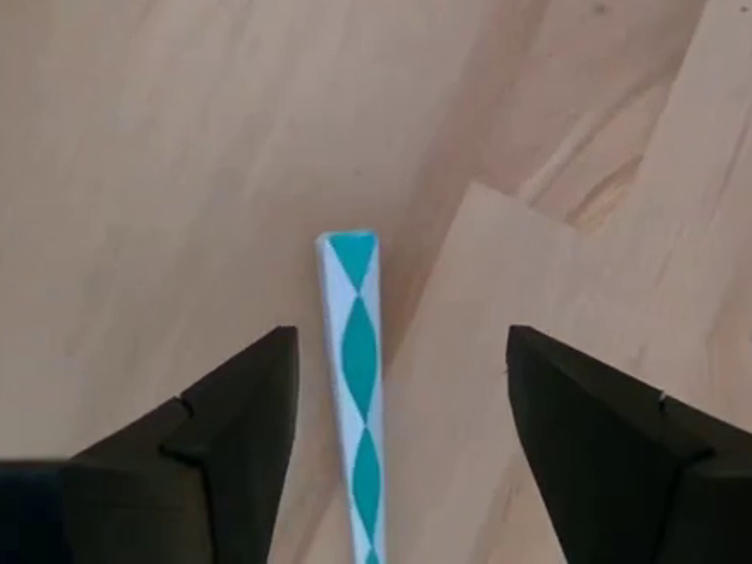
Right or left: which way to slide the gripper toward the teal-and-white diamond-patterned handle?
left
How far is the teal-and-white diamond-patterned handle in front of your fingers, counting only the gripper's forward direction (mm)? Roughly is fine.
38 mm
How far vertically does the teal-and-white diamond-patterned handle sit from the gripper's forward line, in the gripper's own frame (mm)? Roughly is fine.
up 9 mm
